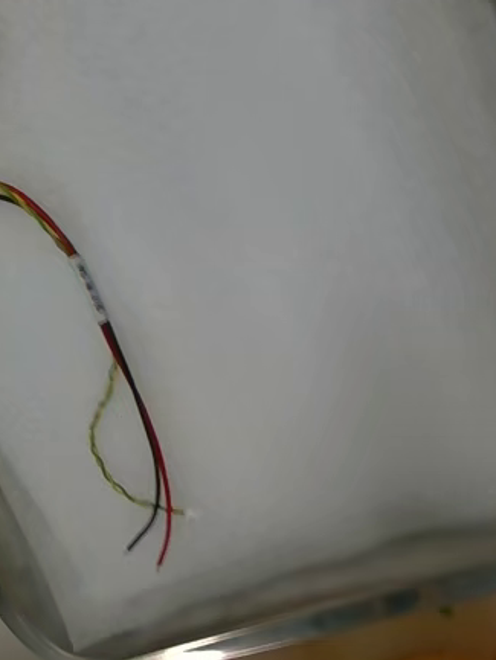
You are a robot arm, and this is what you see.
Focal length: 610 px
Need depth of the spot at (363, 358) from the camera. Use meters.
0.201
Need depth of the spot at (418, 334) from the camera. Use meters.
0.195
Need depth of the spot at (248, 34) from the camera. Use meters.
0.182
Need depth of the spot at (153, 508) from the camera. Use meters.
0.235
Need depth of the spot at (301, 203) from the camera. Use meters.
0.191
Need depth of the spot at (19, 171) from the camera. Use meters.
0.207
